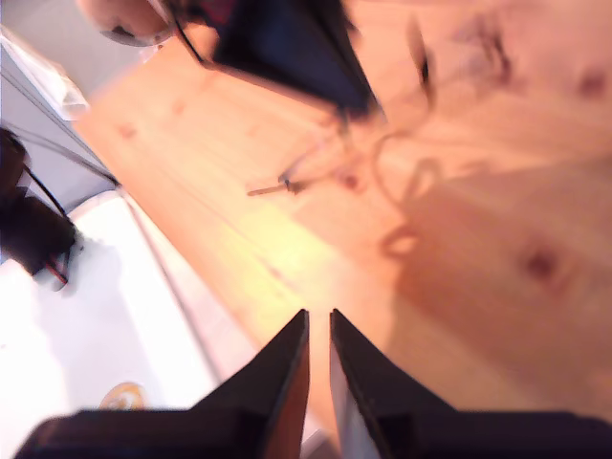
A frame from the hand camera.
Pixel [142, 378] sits 12 inches from the camera.
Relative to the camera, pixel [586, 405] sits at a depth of 8 inches.
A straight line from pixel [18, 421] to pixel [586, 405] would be 15 inches long.
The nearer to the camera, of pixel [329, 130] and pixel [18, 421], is pixel [18, 421].
